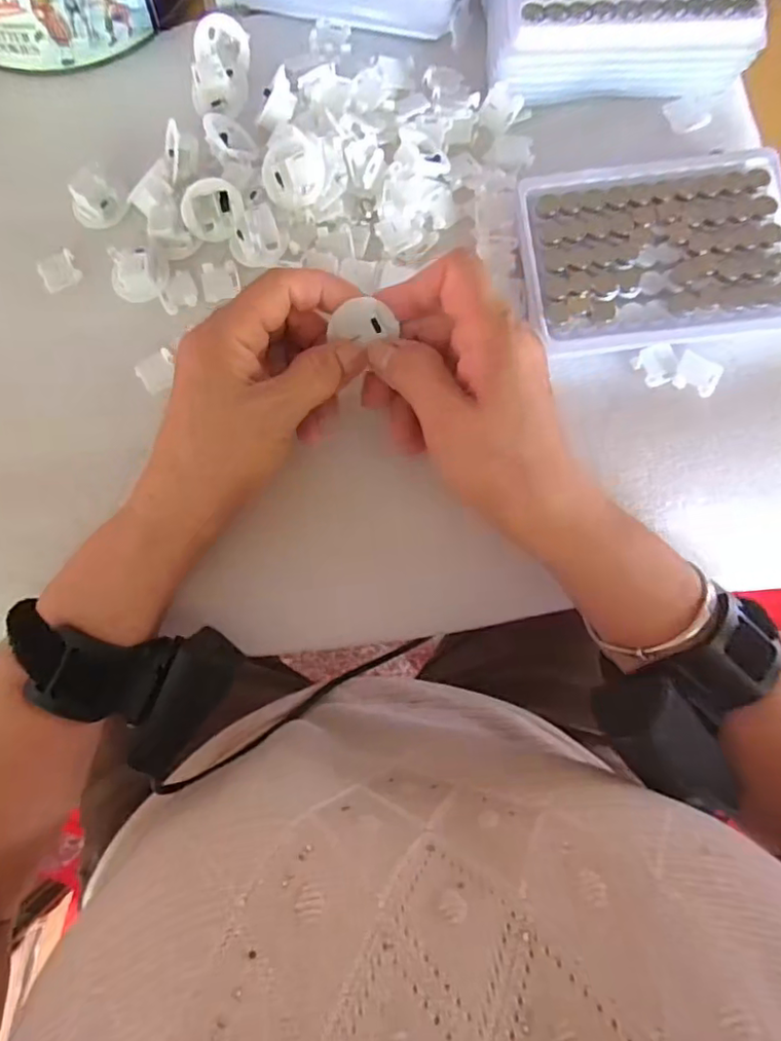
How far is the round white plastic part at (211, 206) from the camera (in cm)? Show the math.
Endpoints: (211, 177), (211, 243)
True size ≈ 3.6 cm
Size in the image = 243 − 177 = 66 px
Focal length ≈ 590 px
Distance from the camera = focal length × true size ÷ size in the image = 590 × 3.6 ÷ 66 = 32.2 cm
